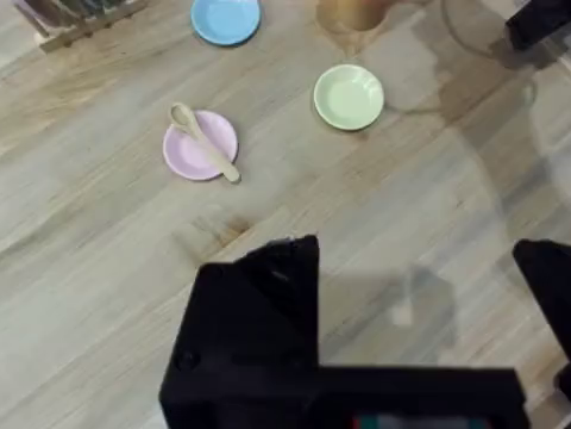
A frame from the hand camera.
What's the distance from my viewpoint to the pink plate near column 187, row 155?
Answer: Around 19 inches.
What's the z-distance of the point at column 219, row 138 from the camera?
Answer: Around 19 inches.
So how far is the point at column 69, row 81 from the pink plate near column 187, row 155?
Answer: Around 6 inches.
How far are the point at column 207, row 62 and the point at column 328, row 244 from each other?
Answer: Around 10 inches.
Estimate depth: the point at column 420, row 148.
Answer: Around 19 inches.
